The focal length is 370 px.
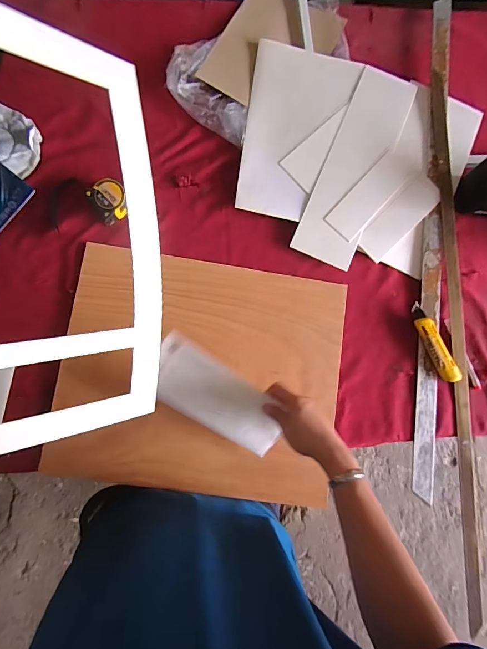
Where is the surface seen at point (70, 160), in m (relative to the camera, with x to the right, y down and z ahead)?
(-0.320, -0.301, 0.672)

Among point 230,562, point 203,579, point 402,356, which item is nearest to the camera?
point 203,579

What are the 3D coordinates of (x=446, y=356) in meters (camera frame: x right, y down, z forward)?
(0.366, 0.059, 0.677)

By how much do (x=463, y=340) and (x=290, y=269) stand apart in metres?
0.358

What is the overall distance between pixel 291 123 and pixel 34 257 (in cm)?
54.0

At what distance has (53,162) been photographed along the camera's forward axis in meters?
0.667

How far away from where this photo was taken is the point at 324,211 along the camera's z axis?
0.699 metres

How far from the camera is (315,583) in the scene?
4.264ft

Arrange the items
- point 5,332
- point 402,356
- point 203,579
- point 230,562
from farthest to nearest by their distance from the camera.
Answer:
point 402,356 → point 5,332 → point 230,562 → point 203,579

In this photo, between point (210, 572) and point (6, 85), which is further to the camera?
point (6, 85)

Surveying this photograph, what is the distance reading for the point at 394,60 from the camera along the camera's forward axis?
81.1cm

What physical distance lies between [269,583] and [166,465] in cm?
31.5

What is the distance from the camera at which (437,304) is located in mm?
709

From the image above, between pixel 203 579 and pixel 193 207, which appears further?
pixel 193 207

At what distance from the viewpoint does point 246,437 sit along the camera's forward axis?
0.598 meters

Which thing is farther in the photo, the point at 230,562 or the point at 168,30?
the point at 168,30

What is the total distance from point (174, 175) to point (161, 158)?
0.041 m

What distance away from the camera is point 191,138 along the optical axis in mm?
706

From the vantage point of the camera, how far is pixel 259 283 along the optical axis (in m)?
0.672

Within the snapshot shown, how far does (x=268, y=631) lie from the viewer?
0.935ft

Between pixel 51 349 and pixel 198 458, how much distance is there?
13.26 inches

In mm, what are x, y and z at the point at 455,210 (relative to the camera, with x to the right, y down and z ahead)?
(411, -220, 740)

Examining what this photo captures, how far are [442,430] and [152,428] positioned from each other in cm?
52.0
